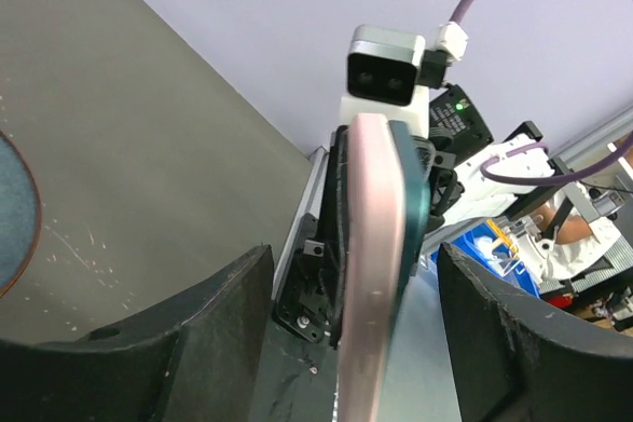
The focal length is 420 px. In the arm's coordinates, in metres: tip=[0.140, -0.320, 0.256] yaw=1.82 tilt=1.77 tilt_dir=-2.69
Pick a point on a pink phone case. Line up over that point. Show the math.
Pink phone case: at (374, 173)
Where the gripper would land: below the picture
Error right in the picture ~ -0.021 m
Error up in the picture ~ -0.007 m (as if seen from straight overhead; perspective puts the point's pixel above the landing spot)
Picture right, in the arm's axes = (cos(yaw), sin(yaw)) = (cos(1.82), sin(1.82)) = (-0.247, 0.969)
Picture up, in the arm's axes = (-sin(yaw), cos(yaw)) = (-0.969, -0.247)
Move = error right * picture right + error up * picture up = -0.021 * (-0.247, 0.969) + (-0.007) * (-0.969, -0.247) = (0.012, -0.019) m
New position = tip + move = (0.140, -0.320) + (0.012, -0.019) = (0.152, -0.339) m
Distance to move = sqrt(0.012**2 + (-0.019)**2) = 0.022 m
Lined up before the move (within 0.02 m)? 0.022 >= 0.02, so no
